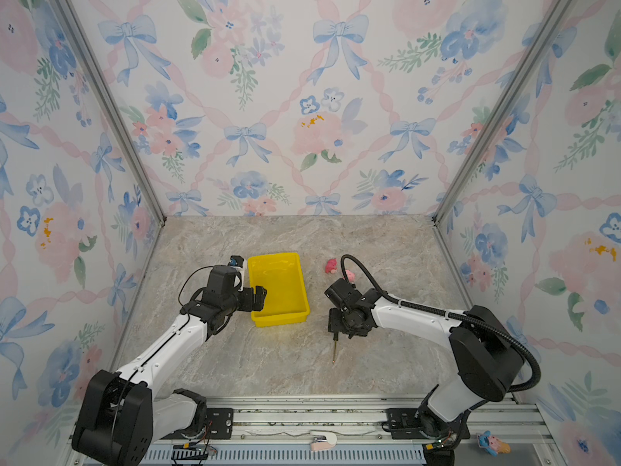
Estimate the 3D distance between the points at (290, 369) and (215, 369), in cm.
21.9
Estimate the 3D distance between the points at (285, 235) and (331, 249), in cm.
19.1
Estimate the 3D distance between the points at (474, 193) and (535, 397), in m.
0.652
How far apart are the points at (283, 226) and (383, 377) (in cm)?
65.1
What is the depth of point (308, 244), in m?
1.146
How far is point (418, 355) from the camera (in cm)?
87.4
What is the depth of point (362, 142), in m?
0.996
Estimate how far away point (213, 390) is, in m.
0.810
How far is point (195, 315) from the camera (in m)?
0.596
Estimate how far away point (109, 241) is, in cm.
90.6
